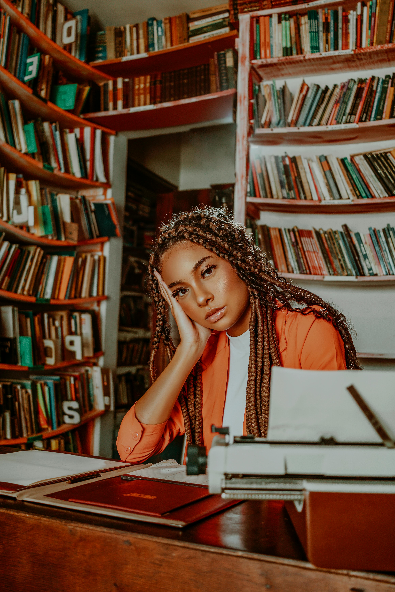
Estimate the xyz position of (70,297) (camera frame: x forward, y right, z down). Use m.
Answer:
(2.63, -0.76, 0.01)

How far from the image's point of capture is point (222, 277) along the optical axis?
48.8 inches

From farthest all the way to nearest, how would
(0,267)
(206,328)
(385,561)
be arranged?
(0,267), (206,328), (385,561)

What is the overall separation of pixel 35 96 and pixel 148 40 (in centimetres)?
97

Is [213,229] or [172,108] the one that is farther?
[172,108]

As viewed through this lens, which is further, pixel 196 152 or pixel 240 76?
pixel 196 152

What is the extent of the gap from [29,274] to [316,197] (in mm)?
1621

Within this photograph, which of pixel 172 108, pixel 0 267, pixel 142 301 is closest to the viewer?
pixel 0 267

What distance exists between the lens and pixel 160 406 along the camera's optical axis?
3.94ft

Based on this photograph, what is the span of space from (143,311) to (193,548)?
11.1 ft

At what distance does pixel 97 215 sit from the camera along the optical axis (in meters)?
2.82

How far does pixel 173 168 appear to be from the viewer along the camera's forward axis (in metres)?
4.36

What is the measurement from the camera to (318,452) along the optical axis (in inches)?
21.5

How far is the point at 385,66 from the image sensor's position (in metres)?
2.40

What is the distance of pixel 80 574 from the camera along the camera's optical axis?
62 cm

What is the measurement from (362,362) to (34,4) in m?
2.79

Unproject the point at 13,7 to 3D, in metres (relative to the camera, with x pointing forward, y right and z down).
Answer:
(2.24, -0.94, -1.48)

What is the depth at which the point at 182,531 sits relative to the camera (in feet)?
2.06

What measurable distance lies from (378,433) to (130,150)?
373cm

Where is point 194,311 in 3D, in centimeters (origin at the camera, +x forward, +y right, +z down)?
(124, -1, 4)

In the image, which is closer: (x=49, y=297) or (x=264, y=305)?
(x=264, y=305)

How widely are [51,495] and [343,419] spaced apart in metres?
0.53

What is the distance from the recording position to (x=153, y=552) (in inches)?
23.2
